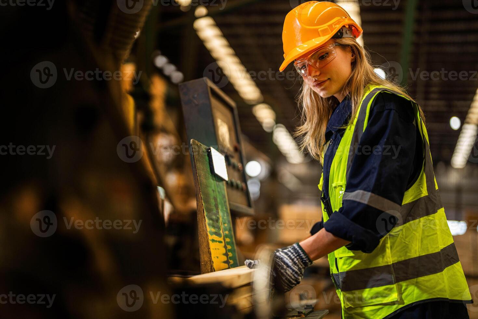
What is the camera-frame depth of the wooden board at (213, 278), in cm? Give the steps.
Edge pixels: (170, 281), (252, 271)
Physical span across the line of sight: about 34.2 cm
Apparent span = sqrt((252 - 170)^2 + (281 - 271)^2) = 83 px
Focal length: about 410 px
Distance from the camera = focal length * physical span / apparent span = 410 * 34.2 / 83 = 168.9 cm
